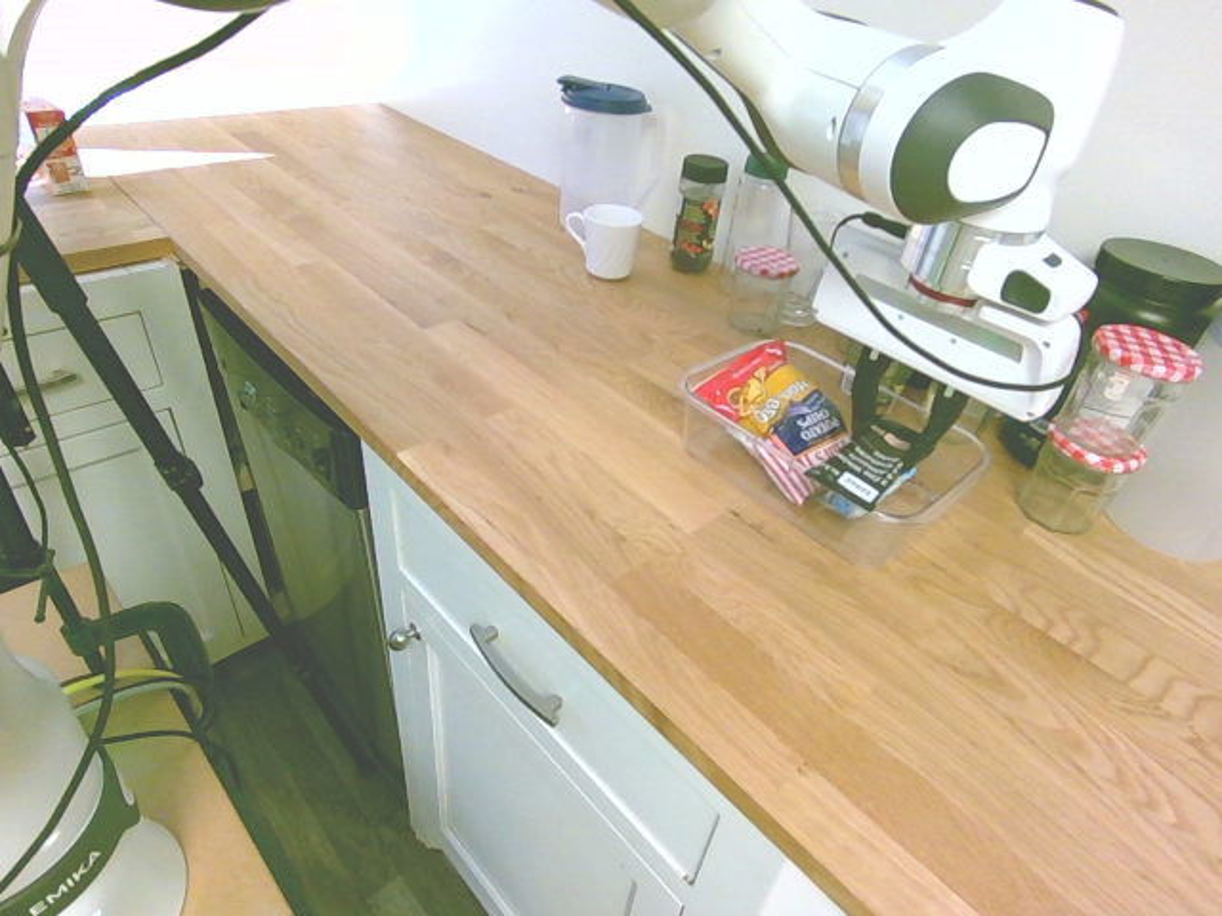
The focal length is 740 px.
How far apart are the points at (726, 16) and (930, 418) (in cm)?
33.8
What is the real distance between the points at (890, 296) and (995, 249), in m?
0.097
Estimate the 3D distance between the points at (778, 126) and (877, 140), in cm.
9.1
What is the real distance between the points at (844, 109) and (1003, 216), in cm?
13.1
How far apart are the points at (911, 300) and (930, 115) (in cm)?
18.8
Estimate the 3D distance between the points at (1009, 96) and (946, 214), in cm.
6.6
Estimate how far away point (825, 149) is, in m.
0.463
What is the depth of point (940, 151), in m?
0.404
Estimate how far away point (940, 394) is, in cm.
58.1
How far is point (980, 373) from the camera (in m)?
0.545
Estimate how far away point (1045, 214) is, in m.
0.484
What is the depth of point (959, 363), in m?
0.554
